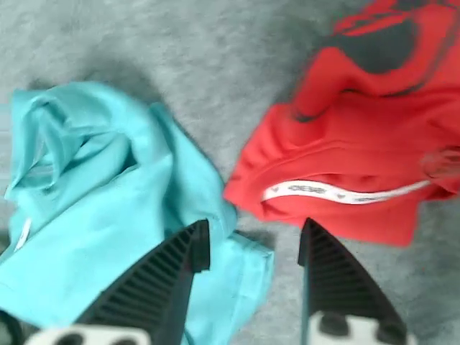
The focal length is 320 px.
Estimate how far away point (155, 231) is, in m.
0.23
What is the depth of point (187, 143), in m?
0.23
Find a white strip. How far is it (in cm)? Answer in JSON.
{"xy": [338, 190], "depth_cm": 21.0}
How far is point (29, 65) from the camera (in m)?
0.24
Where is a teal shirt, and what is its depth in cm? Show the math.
Position in the image: (108, 208)
Edge pixels: (16, 204), (236, 220)
Size in pixels = √((236 - 16)² + (220 - 204)²) = 221 px
Actual size ≈ 16.2 cm
Distance = focal length × actual size / size in pixels = 320 × 16.2 / 221 = 23.5 cm
